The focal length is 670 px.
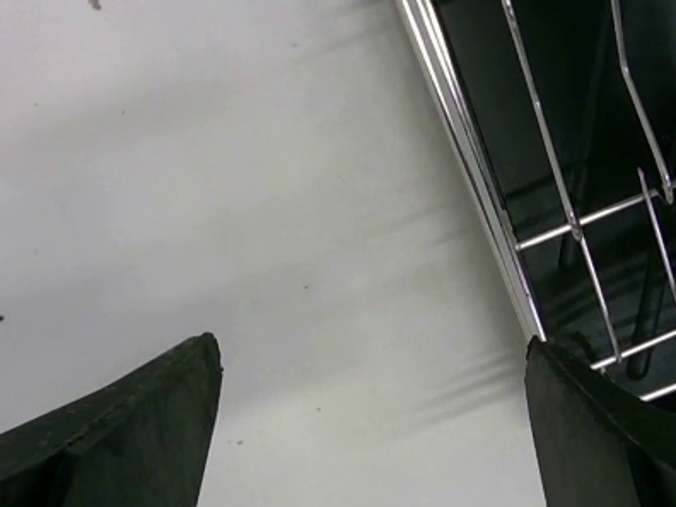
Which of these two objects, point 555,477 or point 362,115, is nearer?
point 555,477

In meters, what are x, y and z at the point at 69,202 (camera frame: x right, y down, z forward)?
(-0.119, -0.023, 0.309)

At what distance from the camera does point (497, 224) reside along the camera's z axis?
0.860 feet

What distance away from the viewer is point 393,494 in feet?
1.147

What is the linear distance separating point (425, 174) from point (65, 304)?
0.581 feet

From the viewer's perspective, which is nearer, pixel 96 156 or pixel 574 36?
pixel 574 36

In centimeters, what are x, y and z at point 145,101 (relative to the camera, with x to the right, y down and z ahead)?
(-8.2, -6.5, 29.8)

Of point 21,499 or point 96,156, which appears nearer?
point 21,499

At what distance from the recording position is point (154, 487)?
11.2cm

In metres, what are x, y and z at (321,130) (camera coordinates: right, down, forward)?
(-0.007, -0.054, 0.301)

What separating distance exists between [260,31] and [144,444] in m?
0.220

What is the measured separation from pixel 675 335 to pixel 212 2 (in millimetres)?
250

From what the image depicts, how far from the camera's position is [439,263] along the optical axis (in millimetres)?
316

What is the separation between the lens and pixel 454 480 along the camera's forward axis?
34.8cm

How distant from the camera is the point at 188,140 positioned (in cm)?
30.2

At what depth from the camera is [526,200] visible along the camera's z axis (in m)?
0.283

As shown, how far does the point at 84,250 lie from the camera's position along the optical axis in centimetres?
31.5

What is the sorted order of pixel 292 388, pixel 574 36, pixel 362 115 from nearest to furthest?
1. pixel 574 36
2. pixel 362 115
3. pixel 292 388

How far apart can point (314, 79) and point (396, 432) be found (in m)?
0.178

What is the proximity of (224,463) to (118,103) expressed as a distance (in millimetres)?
181

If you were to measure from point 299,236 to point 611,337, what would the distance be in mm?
150

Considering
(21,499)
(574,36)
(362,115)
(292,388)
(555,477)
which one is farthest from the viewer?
(292,388)

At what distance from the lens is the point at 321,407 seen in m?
0.336
